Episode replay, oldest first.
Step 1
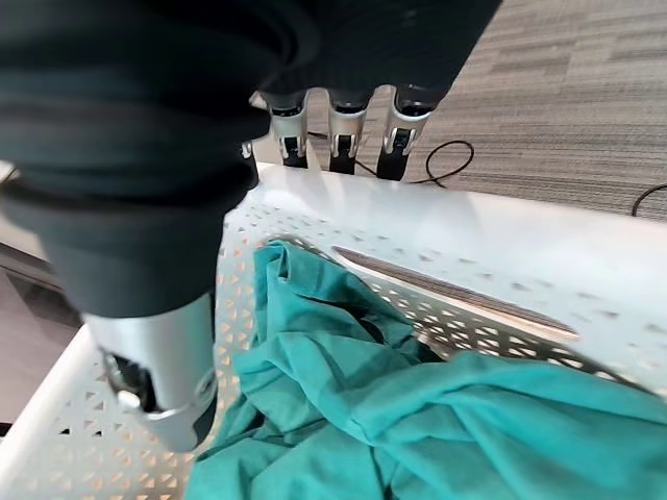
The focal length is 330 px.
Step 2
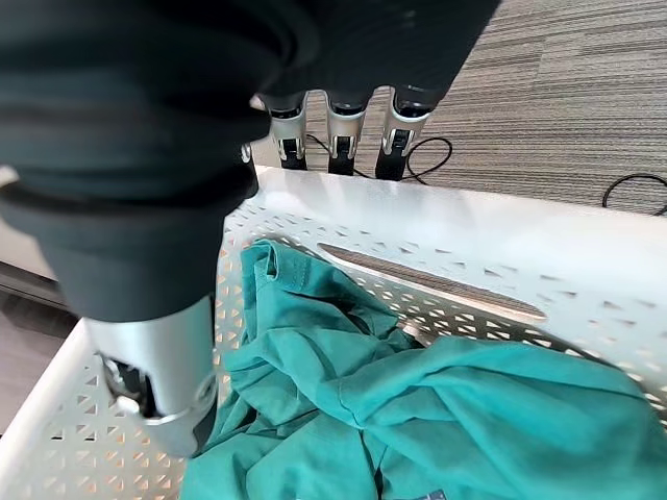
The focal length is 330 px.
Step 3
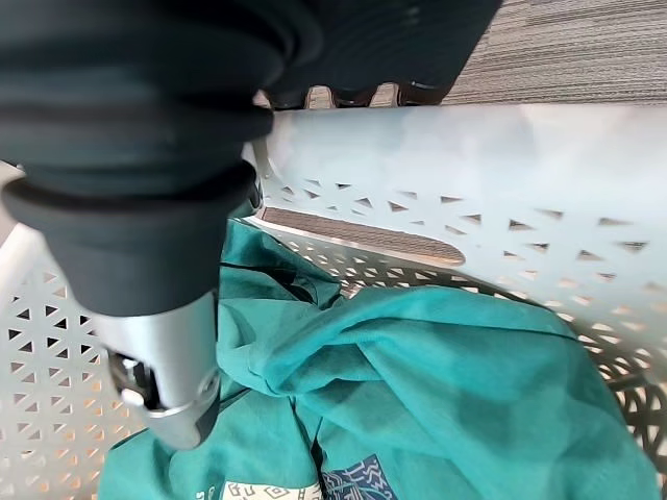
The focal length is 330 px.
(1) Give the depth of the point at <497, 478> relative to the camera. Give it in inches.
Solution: 4.4 inches
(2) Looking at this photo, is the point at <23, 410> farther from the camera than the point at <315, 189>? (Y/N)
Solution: Y
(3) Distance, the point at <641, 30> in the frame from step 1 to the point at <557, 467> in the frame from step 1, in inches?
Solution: 40.0 inches
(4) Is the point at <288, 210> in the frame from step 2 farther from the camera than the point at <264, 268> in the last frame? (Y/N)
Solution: N
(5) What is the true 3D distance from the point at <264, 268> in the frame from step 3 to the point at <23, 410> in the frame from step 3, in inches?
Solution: 6.1 inches
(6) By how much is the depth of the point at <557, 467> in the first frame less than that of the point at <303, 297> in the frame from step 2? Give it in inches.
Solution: 3.6 inches
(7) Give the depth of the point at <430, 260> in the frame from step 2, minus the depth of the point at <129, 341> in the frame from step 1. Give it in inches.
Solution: 2.3 inches
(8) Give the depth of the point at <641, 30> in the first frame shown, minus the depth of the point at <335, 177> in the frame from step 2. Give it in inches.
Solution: 21.5 inches
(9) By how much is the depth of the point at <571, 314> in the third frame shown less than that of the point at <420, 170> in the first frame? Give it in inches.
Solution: 27.5 inches
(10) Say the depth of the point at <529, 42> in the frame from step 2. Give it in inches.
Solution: 31.7 inches
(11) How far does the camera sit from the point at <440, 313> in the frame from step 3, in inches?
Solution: 5.1 inches
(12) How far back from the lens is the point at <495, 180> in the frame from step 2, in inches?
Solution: 27.5 inches
